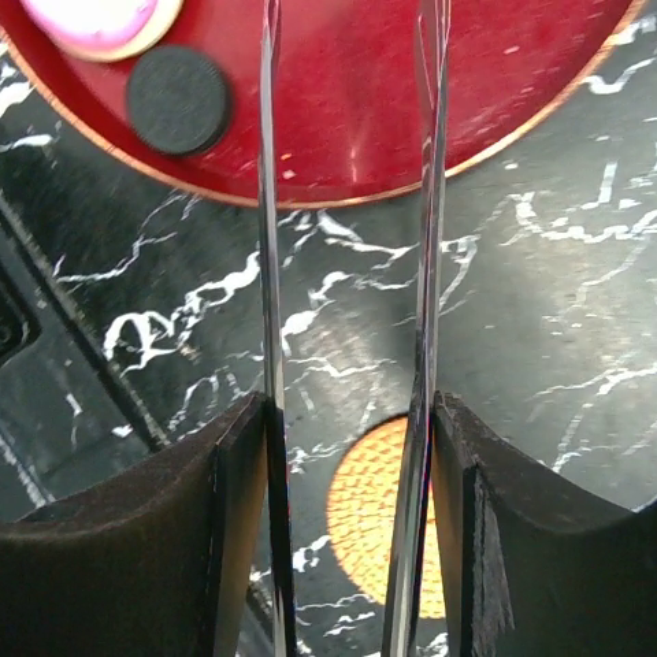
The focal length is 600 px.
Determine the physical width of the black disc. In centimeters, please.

4.5 cm

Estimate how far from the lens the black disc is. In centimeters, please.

25.1 cm

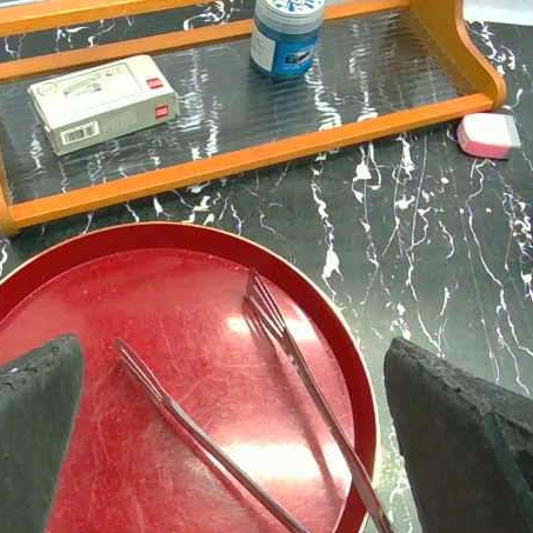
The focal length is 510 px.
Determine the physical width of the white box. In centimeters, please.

5.9 cm

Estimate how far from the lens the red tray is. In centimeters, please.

40.4 cm

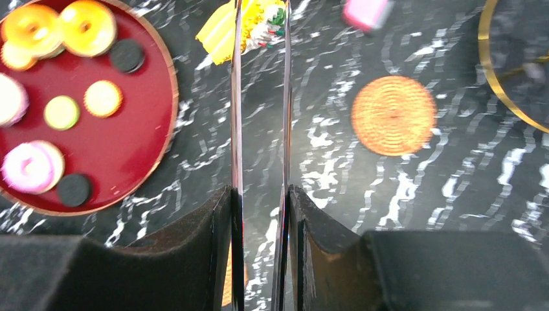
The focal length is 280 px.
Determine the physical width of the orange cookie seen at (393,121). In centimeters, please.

10.9 cm

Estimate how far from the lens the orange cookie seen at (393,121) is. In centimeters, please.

36.9 cm

